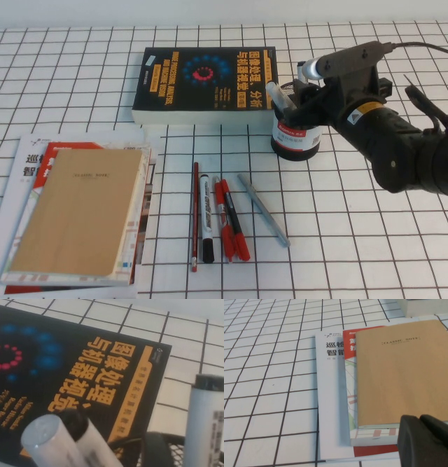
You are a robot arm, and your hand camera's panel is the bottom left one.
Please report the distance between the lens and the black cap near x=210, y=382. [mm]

Roughly 163 millimetres from the viewpoint.

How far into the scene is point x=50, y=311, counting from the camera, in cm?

I'd say 45.7 centimetres.

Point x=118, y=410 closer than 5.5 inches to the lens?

no

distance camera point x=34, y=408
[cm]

Point x=34, y=408 sits about 28.9 centimetres away.

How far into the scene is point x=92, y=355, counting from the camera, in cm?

Around 34.6 centimetres.

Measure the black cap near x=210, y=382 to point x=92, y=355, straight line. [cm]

19.5 centimetres or so.

